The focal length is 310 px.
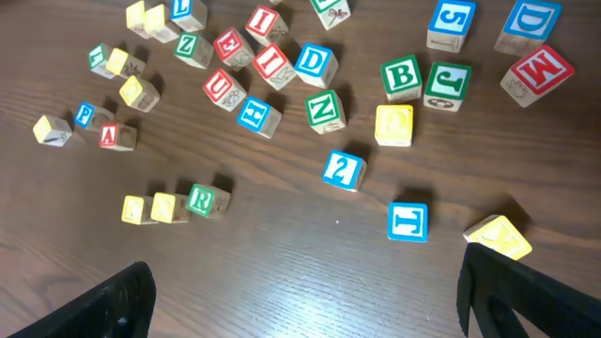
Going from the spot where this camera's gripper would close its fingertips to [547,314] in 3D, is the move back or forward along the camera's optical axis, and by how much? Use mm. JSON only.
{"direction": "back", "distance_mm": 31}

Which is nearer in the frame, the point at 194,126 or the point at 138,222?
the point at 138,222

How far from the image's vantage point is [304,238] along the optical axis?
0.305 metres

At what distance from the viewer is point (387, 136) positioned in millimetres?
261

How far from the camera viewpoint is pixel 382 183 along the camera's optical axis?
0.286m

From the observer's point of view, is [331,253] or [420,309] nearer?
[420,309]

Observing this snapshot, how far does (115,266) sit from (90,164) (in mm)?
150

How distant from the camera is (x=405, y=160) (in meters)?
0.281

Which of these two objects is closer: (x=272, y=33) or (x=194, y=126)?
(x=272, y=33)

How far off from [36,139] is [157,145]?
256 millimetres

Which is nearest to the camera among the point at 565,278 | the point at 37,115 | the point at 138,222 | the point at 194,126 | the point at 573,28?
the point at 565,278

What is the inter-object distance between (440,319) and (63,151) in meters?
0.536

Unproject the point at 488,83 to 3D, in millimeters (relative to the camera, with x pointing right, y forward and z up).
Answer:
(168, 265, 74)

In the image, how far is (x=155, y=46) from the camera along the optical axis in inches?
16.31

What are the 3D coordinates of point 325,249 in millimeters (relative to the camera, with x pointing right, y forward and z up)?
(27, 296, -80)

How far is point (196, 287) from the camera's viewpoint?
34.2 cm

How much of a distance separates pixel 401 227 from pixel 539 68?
15.9cm

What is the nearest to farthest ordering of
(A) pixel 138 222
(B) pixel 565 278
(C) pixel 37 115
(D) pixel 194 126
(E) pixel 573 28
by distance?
1. (B) pixel 565 278
2. (E) pixel 573 28
3. (A) pixel 138 222
4. (D) pixel 194 126
5. (C) pixel 37 115

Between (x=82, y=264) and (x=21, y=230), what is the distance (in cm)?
14.9

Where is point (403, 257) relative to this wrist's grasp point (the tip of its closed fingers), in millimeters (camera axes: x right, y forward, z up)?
(95, 176, -46)

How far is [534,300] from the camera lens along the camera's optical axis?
0.066 m

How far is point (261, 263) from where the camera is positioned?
0.318 metres

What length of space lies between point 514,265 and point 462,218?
0.203 metres

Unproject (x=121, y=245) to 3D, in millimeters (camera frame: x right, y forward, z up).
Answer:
(-226, 389, -101)

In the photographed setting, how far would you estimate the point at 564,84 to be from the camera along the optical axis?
246 millimetres

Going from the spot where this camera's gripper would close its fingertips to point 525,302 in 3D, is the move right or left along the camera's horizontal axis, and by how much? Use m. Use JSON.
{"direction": "right", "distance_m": 0.052}

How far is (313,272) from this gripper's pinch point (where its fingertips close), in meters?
0.214
